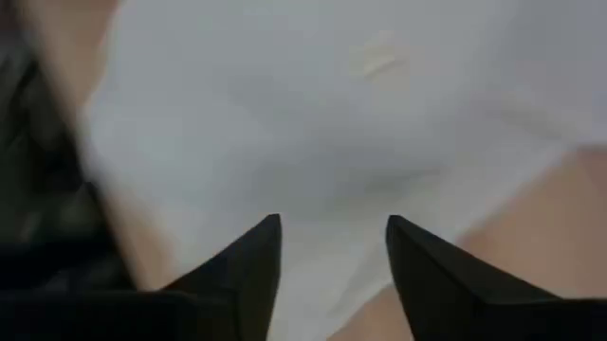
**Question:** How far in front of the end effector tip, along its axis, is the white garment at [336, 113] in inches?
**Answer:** 4.3

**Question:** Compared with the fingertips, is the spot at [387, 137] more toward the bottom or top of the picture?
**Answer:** top

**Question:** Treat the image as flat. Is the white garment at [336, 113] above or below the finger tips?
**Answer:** above

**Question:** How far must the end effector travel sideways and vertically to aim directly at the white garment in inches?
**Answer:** 0.4 right; 0.8 up

